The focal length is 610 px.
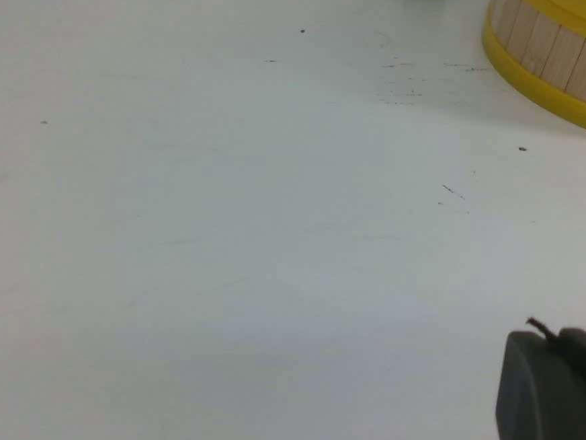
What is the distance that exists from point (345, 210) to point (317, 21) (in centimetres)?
19.6

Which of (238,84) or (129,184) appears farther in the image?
(238,84)

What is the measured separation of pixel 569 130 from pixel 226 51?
221 millimetres

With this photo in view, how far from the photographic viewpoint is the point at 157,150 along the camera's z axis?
12.80 inches

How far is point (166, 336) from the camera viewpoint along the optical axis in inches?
9.53

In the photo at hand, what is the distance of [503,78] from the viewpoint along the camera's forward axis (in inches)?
15.63

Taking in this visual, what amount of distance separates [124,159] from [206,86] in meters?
0.081

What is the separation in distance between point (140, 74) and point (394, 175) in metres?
0.170

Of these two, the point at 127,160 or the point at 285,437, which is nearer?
the point at 285,437

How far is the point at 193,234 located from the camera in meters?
0.283

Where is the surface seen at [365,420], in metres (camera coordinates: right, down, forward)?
(0.027, 0.073, 0.220)

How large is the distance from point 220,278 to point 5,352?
8.6 centimetres

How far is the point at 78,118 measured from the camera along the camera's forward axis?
342 millimetres

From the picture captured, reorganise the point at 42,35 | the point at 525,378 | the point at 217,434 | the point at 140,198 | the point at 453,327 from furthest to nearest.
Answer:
the point at 42,35
the point at 140,198
the point at 453,327
the point at 217,434
the point at 525,378

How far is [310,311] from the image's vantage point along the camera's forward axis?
0.835 feet

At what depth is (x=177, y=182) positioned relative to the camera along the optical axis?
30.7 cm

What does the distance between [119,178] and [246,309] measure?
10.4 centimetres

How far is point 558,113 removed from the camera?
14.48 inches

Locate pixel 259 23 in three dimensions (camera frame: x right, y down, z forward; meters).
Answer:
(-0.024, -0.139, 0.432)

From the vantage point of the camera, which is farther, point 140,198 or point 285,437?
point 140,198

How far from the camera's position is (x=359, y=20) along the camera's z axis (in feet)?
1.456

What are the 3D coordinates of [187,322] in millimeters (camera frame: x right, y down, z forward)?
(-43, 42, 247)

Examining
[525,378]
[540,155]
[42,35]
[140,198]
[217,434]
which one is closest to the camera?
[525,378]
